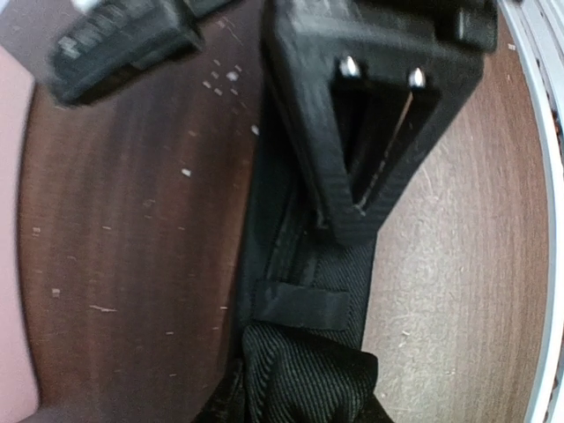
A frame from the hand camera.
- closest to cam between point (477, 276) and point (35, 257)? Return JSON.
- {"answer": "point (477, 276)"}
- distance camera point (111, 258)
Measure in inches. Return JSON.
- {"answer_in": 6}
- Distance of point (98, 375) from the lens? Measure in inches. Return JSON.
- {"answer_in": 5}
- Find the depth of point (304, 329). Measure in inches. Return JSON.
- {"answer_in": 5}
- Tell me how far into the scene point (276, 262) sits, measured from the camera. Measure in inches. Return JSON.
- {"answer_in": 5}
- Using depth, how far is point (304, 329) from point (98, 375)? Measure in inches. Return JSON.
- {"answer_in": 5}
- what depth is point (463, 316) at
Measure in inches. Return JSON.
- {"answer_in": 5}
